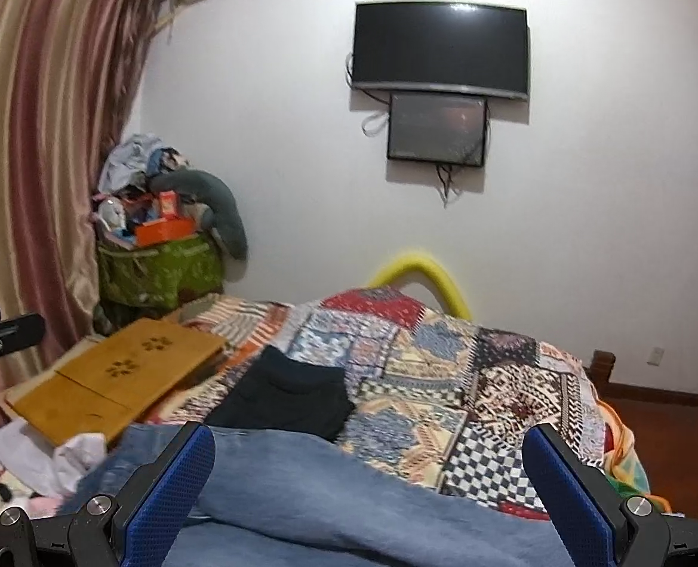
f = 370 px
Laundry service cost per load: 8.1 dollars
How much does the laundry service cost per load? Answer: 8.1 dollars
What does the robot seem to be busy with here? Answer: It seems to be handling or folding clothes.
Estimate how far from the lens the wooden lap tray at <121, 372> is. (Unit: m) Answer: 0.71 m.
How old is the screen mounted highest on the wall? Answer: I can't tell its age from the photo.
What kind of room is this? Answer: A bedroom
What's the range from the camera to the heaped green basket at <163, 264>, in m? Answer: 1.46 m.
